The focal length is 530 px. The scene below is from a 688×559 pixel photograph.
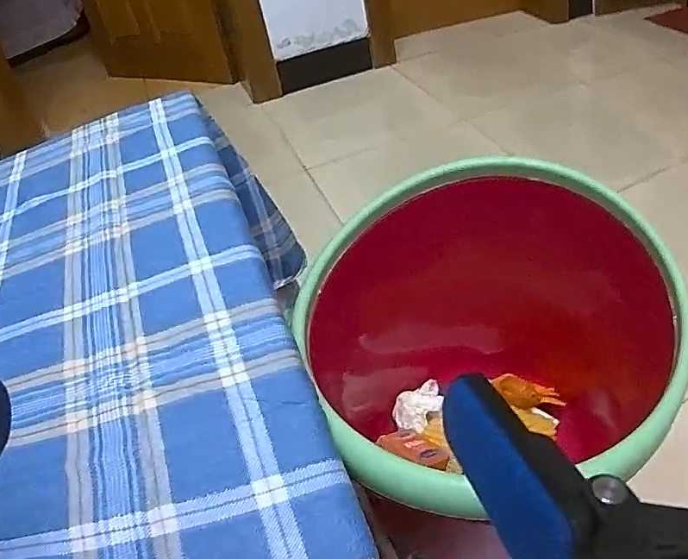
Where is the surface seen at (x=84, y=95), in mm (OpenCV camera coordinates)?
(-1164, -839, 2096)

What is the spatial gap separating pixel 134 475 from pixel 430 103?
153.3 centimetres

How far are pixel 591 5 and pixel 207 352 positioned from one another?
2451 mm

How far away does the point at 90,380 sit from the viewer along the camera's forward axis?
257mm

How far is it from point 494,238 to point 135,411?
0.934 ft

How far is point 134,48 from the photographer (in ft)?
6.54

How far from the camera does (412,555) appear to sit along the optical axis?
41.5cm

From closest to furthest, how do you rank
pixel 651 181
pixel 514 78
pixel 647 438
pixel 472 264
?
pixel 647 438 → pixel 472 264 → pixel 651 181 → pixel 514 78

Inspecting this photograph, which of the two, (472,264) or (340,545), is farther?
(472,264)

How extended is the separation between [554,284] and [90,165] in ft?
1.34

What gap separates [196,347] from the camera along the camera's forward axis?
26.7 cm

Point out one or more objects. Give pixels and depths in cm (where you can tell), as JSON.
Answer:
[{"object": "orange wrapper", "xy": [525, 392], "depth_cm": 44.2}, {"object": "beige tiled floor", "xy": [611, 120], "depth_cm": 139.4}, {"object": "orange-red small packet", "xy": [413, 445]}, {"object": "crumpled white tissue", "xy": [417, 402], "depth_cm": 46.6}]

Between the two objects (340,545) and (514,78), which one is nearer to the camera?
(340,545)

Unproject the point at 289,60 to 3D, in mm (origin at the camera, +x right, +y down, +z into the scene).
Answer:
(-164, -726, 1659)

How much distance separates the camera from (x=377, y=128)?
150.3cm

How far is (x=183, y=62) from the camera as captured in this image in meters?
1.91

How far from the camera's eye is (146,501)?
0.21 meters

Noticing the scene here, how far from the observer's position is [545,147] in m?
1.33
